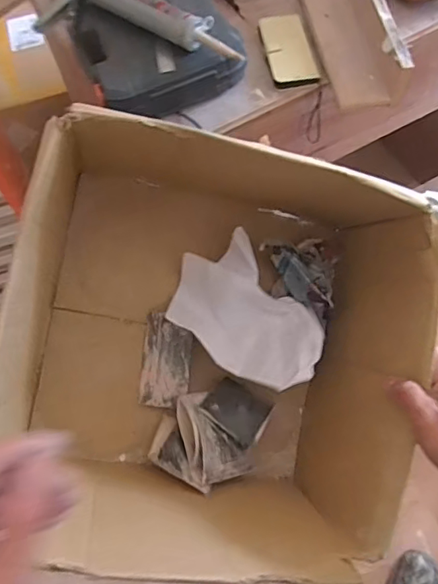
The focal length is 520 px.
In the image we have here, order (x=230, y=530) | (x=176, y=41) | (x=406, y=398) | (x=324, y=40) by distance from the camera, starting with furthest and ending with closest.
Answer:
(x=324, y=40) > (x=176, y=41) > (x=230, y=530) > (x=406, y=398)

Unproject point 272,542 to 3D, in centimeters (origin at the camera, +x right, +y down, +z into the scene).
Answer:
(5.3, 24.9, 52.5)

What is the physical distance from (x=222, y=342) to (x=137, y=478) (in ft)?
0.615

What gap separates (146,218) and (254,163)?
0.147m

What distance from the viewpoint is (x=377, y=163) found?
5.129 feet

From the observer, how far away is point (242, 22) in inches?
38.75

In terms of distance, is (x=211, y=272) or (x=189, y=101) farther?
(x=189, y=101)

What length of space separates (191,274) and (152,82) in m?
0.407

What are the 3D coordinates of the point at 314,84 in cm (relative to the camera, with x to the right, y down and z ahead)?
(16.9, -36.9, 91.6)

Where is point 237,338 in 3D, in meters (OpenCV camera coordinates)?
(0.021, 0.053, 0.599)

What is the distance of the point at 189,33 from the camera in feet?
2.711

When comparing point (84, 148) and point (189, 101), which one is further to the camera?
point (189, 101)

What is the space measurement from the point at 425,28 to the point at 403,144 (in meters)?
0.588

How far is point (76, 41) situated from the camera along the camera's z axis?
2.984ft

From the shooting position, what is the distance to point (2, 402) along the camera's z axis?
1.464ft

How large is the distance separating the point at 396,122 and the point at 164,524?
0.963m

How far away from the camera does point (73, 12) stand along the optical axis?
0.889m

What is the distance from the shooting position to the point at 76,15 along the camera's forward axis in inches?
35.06

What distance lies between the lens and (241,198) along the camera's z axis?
0.648 meters

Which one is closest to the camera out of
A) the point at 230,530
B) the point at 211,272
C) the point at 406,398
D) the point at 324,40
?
the point at 406,398

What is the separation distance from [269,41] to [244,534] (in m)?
0.818

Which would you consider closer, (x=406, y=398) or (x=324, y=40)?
(x=406, y=398)

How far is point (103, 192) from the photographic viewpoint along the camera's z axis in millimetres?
598
